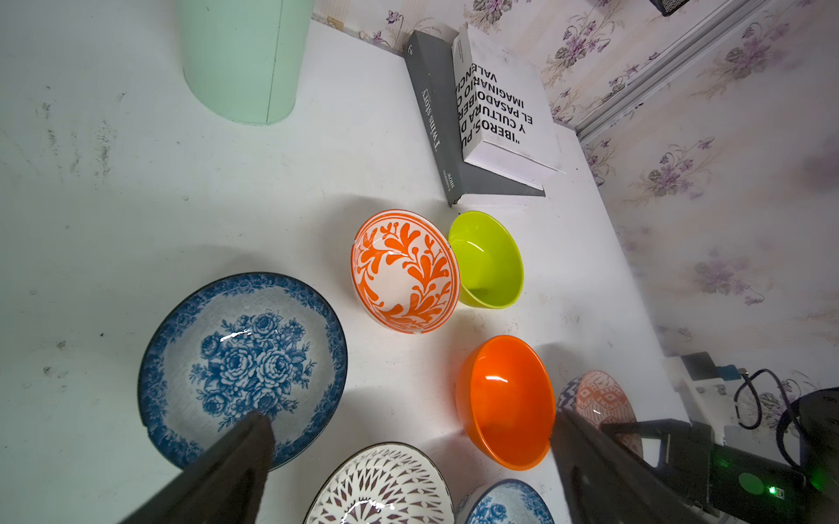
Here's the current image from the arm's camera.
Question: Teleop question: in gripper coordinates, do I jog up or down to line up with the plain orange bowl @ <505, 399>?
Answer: down

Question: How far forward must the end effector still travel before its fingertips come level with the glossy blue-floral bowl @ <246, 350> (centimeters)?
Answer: 11.3

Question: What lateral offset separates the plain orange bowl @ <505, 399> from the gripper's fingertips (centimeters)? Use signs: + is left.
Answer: -10.0

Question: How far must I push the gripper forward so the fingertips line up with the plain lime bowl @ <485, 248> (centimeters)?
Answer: 28.8

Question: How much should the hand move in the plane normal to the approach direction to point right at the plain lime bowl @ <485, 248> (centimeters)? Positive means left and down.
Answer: [-9.3, 7.5]

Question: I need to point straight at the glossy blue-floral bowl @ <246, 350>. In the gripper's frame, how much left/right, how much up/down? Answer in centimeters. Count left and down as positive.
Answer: [13.2, 7.7]

